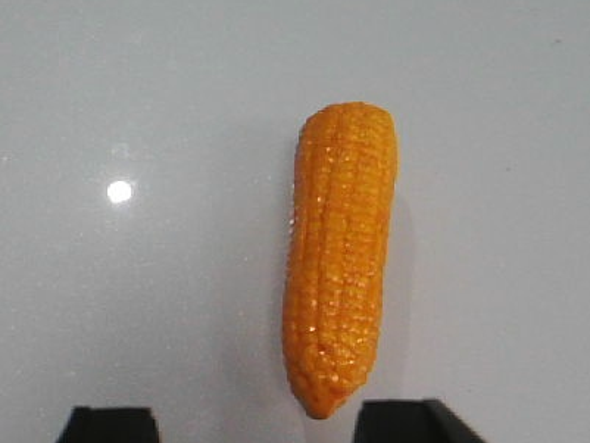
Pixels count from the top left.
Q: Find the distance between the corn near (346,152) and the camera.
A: The depth is 298 mm.
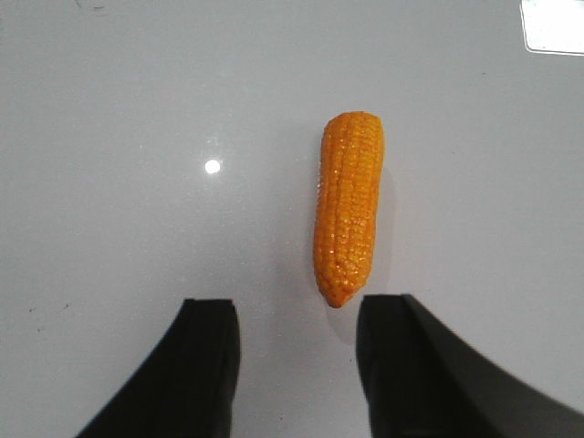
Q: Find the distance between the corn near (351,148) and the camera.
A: The depth is 297 mm.
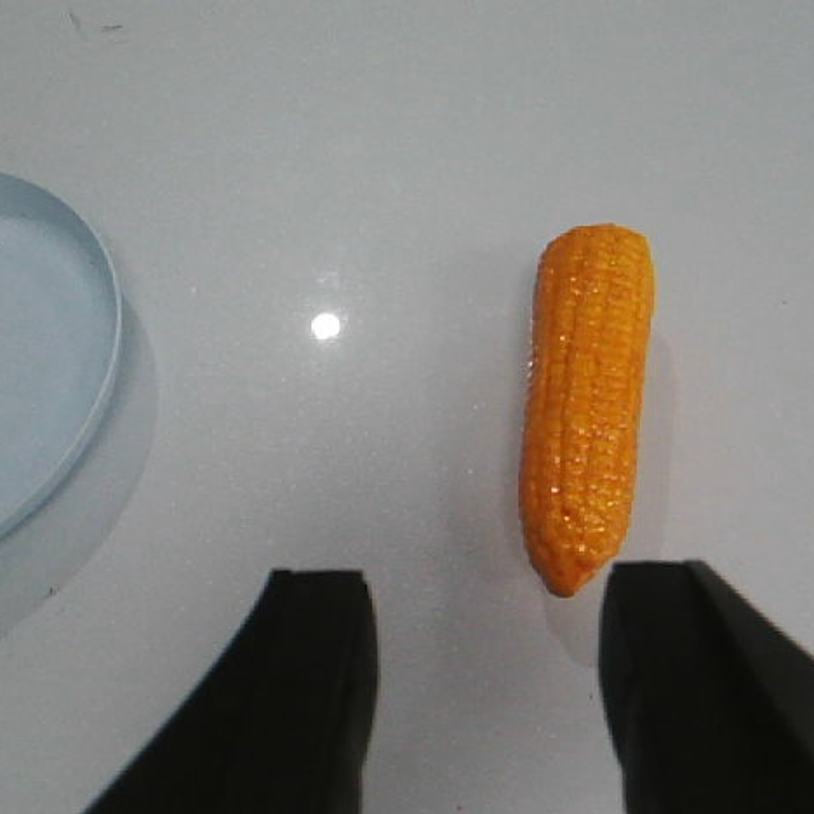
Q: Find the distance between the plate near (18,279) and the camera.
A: The depth is 363 mm.
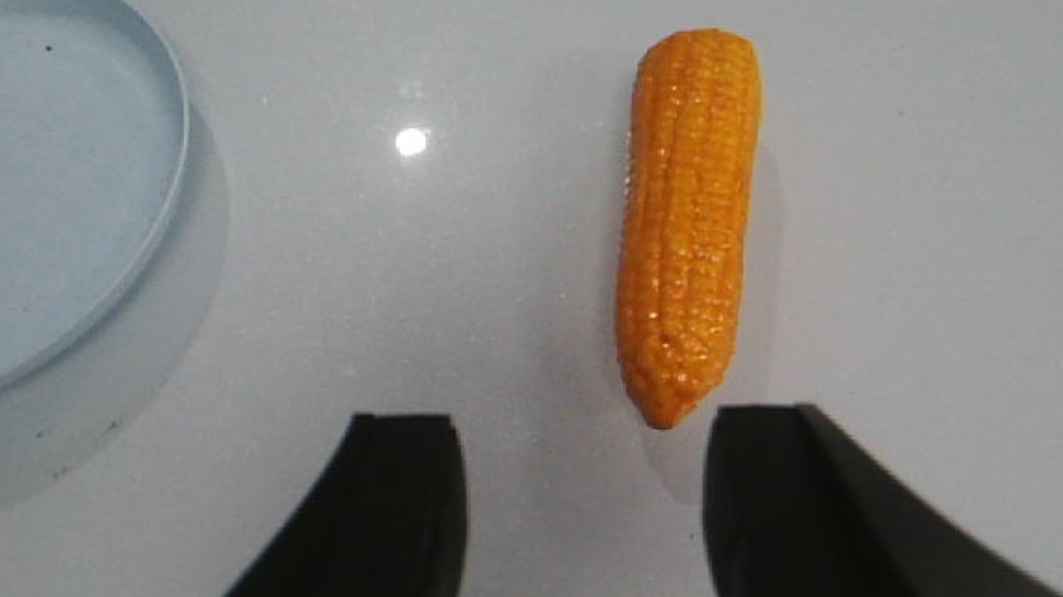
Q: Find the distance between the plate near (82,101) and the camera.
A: The depth is 357 mm.
